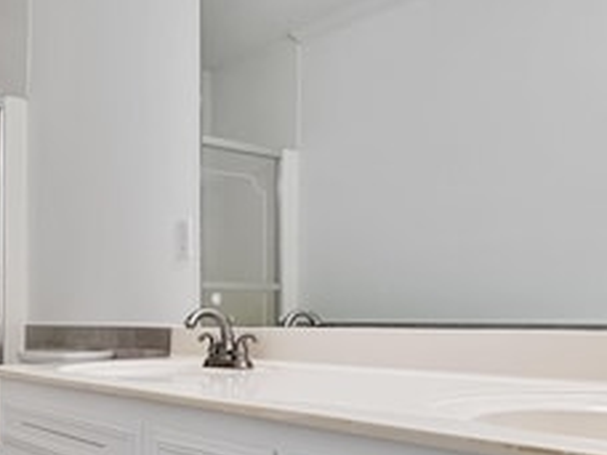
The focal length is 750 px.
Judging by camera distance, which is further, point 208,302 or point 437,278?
point 208,302

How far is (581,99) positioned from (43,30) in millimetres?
2292

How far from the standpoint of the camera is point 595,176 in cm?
129

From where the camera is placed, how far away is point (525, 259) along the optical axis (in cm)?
135

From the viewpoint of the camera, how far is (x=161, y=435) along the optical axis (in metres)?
1.10

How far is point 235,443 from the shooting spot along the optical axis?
953 mm

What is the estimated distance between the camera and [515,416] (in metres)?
0.96

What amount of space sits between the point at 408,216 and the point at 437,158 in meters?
0.13

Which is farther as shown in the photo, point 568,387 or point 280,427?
point 568,387

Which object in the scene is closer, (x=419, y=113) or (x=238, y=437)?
(x=238, y=437)

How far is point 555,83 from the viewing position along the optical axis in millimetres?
1369

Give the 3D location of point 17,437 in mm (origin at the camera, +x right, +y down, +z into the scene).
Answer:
(-616, 452, 1536)

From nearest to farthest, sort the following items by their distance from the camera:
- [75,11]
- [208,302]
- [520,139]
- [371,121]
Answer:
[520,139]
[371,121]
[208,302]
[75,11]

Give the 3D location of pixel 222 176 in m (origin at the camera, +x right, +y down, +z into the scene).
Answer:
(-0.22, -0.12, 2.04)

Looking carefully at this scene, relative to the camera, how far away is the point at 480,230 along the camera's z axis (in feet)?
4.71

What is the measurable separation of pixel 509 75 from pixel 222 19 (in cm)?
92

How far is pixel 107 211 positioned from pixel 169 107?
18.7 inches

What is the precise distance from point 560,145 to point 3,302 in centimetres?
236

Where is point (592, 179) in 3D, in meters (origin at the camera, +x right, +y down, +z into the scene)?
(0.47, -0.07, 1.29)

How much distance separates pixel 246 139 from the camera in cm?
198

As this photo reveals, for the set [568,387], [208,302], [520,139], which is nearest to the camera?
[568,387]

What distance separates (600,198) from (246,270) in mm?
930

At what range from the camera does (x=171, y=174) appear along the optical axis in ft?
7.32
